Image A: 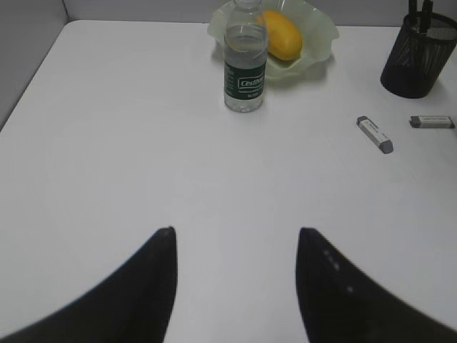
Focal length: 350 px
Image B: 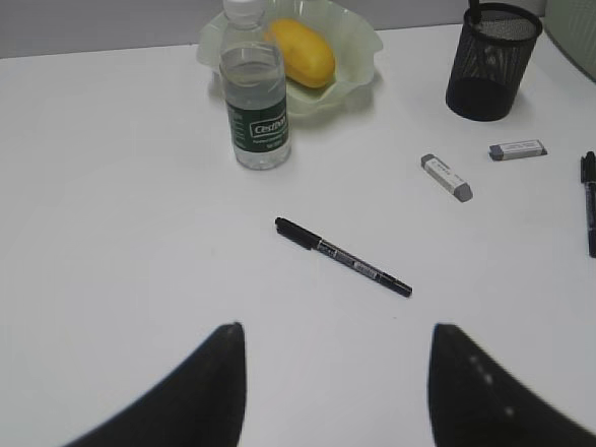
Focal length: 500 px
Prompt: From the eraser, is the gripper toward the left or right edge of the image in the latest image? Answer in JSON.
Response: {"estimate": "left"}

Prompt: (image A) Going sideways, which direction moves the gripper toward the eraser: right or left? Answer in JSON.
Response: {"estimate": "right"}

